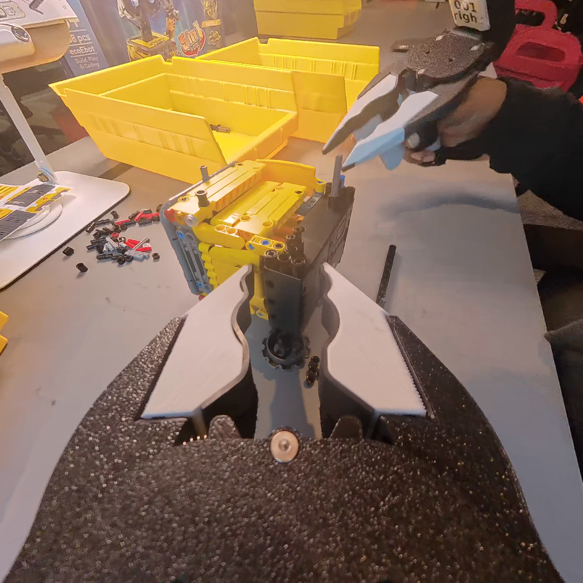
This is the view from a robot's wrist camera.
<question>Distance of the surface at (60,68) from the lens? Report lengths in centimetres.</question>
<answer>41.9 centimetres</answer>
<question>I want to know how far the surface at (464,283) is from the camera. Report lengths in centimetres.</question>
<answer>25.6 centimetres</answer>
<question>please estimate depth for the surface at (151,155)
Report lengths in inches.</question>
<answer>14.3 inches</answer>
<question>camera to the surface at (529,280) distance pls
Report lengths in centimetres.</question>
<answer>25.7 centimetres</answer>
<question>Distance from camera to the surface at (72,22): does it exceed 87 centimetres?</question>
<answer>nope</answer>
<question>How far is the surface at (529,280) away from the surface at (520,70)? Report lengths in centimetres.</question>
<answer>82.2 centimetres</answer>
